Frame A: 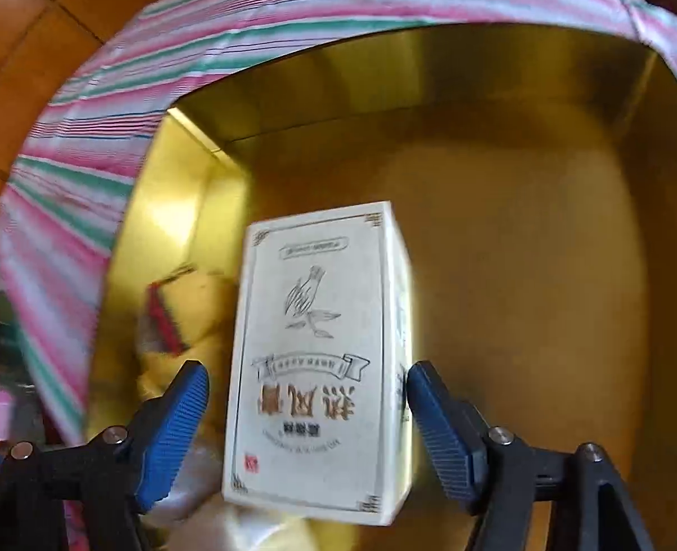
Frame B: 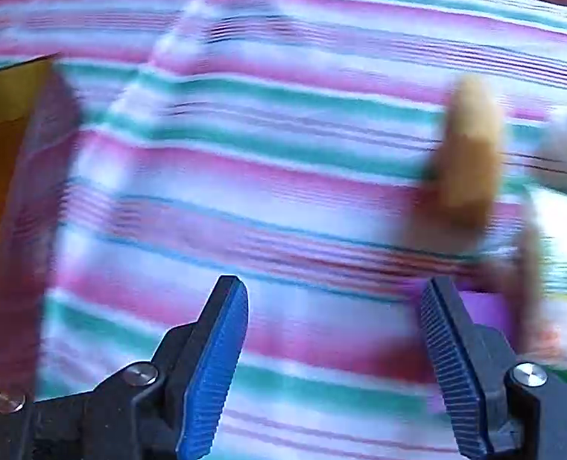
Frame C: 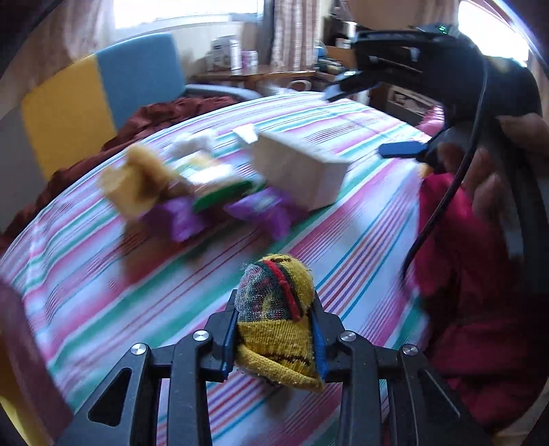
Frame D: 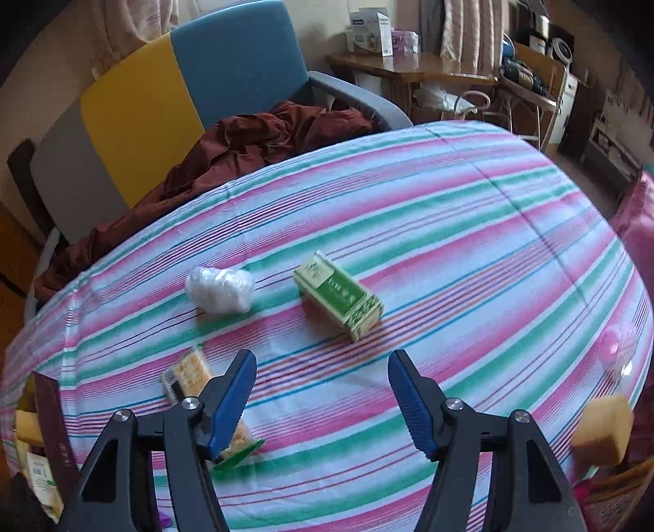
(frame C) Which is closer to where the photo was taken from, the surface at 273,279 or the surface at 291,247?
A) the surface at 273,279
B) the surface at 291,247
A

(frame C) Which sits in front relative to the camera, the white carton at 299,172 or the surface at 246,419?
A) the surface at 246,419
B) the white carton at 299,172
A

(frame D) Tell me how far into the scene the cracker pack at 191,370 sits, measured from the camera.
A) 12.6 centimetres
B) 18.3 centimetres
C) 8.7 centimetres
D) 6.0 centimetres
B

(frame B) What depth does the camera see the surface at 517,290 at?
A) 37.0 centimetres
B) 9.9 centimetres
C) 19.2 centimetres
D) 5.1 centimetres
C

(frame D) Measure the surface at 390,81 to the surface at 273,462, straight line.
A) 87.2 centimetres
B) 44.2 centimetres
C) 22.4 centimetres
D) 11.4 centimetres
A

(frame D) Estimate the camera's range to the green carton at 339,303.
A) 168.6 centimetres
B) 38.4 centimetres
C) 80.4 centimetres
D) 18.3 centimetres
D

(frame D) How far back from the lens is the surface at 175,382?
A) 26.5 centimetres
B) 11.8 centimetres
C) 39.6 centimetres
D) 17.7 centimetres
D

